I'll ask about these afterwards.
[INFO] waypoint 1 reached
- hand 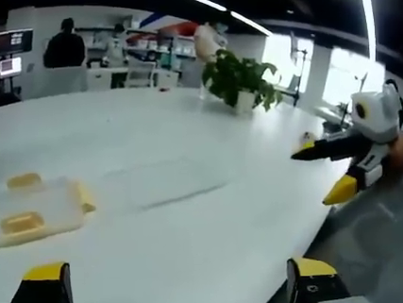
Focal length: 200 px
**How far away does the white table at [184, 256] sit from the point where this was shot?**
about 8.1 inches

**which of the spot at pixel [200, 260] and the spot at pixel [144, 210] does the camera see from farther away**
the spot at pixel [144, 210]

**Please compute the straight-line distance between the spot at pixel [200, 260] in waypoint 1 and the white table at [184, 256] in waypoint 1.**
about 0.8 inches

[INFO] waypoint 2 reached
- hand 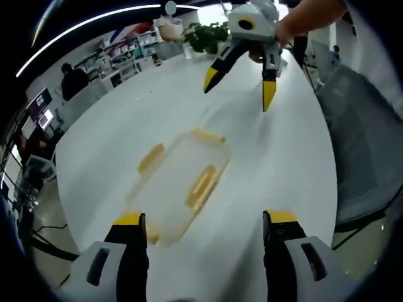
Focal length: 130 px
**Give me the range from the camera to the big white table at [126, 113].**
about 15.5 inches

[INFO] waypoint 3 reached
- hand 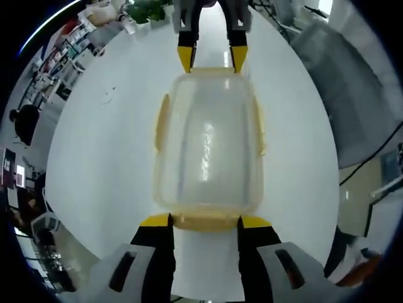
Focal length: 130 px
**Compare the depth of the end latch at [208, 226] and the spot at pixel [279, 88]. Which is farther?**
the spot at pixel [279, 88]

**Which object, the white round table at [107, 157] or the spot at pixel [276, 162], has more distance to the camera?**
the white round table at [107, 157]

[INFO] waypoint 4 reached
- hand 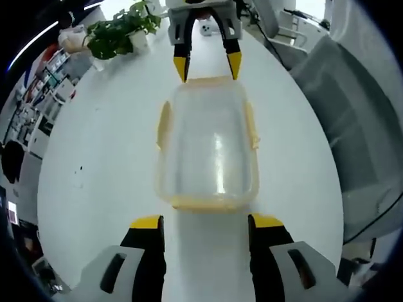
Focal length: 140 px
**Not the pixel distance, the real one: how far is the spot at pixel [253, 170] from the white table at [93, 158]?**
about 14.0 inches

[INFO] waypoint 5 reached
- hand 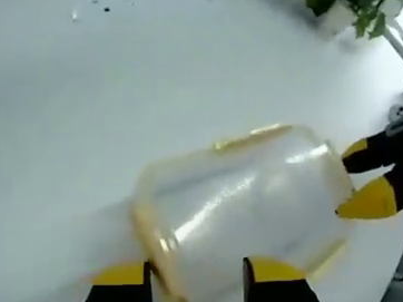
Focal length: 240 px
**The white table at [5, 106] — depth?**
about 7.2 inches

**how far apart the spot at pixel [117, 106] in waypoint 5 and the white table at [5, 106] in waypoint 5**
about 5.1 inches

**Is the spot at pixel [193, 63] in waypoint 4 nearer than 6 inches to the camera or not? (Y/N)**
N

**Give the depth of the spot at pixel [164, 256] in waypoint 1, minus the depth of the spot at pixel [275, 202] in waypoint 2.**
1.8 inches

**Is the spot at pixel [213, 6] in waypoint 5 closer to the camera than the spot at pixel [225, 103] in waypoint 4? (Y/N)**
N

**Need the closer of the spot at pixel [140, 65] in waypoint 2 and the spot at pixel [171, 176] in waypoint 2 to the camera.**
the spot at pixel [171, 176] in waypoint 2

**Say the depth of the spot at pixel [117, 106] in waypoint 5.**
about 9.0 inches

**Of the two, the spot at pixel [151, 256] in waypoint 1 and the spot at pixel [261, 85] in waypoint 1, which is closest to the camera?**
the spot at pixel [151, 256] in waypoint 1

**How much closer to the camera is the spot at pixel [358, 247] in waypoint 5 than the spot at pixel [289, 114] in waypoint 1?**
42.1 inches

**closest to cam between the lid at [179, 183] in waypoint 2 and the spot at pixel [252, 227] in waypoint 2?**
the spot at pixel [252, 227] in waypoint 2

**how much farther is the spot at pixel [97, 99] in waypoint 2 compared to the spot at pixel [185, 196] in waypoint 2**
about 22.3 inches

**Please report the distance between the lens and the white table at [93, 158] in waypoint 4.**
about 10.4 inches

